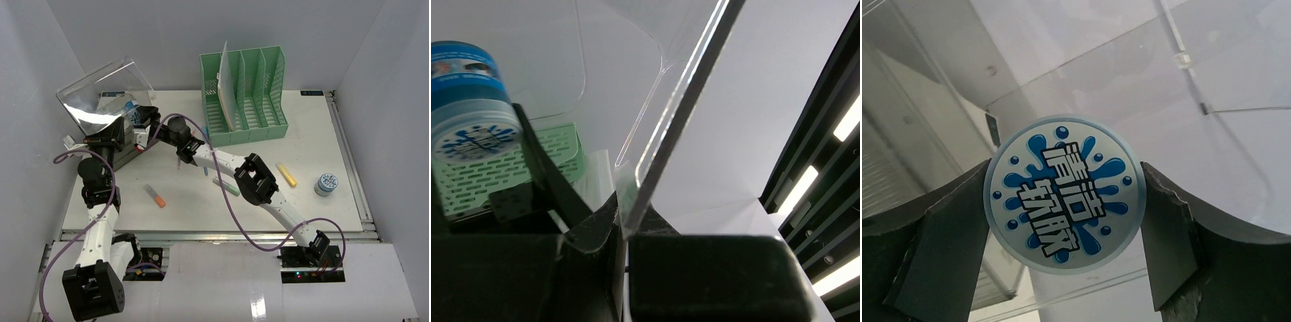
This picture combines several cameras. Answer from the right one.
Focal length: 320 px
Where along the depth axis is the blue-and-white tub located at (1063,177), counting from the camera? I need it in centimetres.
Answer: 11.5
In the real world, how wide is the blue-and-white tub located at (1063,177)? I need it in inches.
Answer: 2.4
